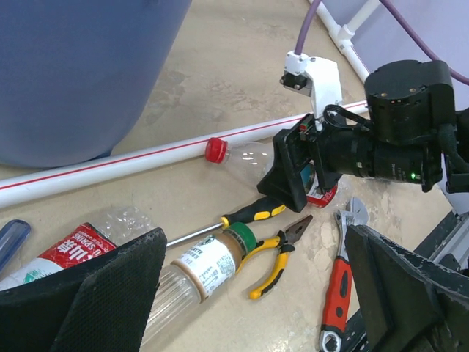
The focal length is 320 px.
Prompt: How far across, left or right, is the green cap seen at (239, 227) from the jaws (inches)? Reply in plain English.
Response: The side-to-side move that centers the gripper on the green cap seen at (239, 227) is 1.4 in left.

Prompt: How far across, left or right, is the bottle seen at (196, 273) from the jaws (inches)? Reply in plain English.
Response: The side-to-side move that centers the gripper on the bottle seen at (196, 273) is 2.9 in left.

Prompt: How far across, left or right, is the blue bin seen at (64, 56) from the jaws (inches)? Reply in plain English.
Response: The side-to-side move that centers the gripper on the blue bin seen at (64, 56) is 4.7 in left.

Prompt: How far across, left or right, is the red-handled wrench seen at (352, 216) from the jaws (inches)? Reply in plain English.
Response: The side-to-side move that centers the gripper on the red-handled wrench seen at (352, 216) is 5.1 in right.

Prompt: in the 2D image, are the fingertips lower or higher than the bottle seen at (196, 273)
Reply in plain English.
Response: In the 2D image, the fingertips appear higher than the bottle seen at (196, 273).

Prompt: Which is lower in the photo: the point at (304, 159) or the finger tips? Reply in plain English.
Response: The finger tips are lower in the photo.

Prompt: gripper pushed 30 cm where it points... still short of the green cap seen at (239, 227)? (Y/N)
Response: N

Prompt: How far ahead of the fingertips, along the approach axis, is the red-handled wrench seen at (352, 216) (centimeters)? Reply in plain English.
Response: Ignoring sideways offset, the red-handled wrench seen at (352, 216) is ahead of the fingertips along the gripper's axis by 21.9 cm.

